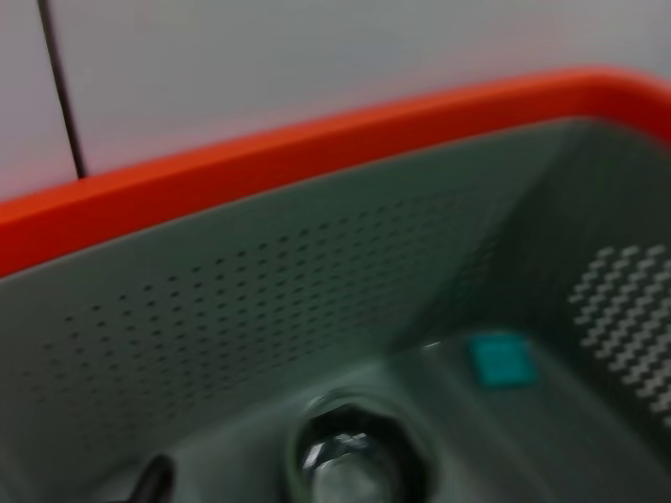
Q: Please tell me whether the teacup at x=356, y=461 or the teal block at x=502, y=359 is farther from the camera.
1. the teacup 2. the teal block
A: 2. the teal block
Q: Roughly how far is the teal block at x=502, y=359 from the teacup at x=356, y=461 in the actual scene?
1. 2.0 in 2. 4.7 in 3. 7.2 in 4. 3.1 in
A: 2. 4.7 in
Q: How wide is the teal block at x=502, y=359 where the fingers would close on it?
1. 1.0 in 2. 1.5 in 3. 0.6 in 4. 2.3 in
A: 2. 1.5 in
